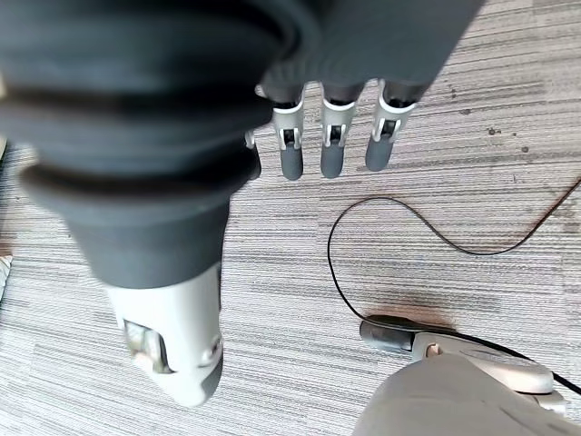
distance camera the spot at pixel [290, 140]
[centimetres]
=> 20.6
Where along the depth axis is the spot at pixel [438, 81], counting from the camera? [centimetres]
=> 60.4
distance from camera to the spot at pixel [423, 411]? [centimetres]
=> 20.0
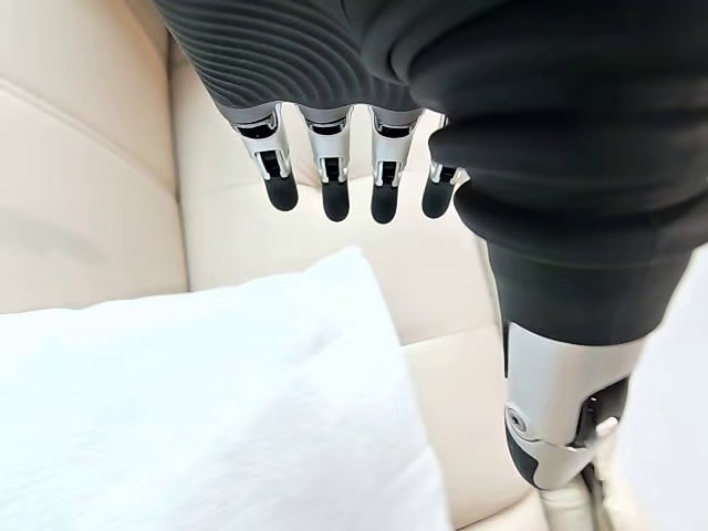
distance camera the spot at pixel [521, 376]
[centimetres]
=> 7.7
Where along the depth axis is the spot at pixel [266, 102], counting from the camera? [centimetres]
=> 9.1
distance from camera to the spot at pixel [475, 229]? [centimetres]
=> 6.9
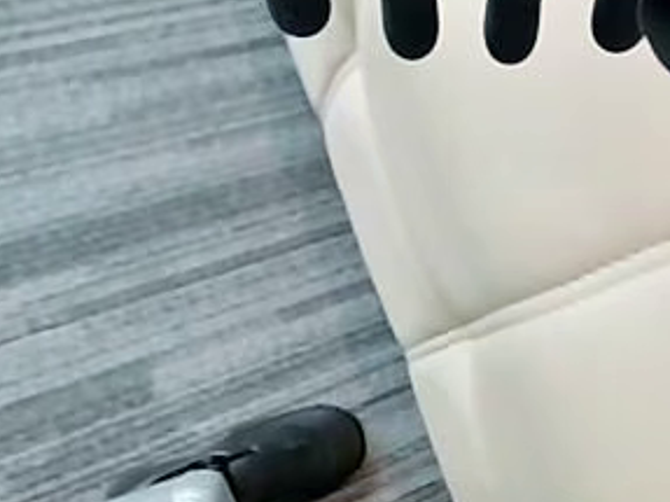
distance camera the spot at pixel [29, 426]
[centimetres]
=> 59.2
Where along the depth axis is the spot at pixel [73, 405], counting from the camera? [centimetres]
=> 59.8
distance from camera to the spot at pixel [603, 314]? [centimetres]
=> 25.9
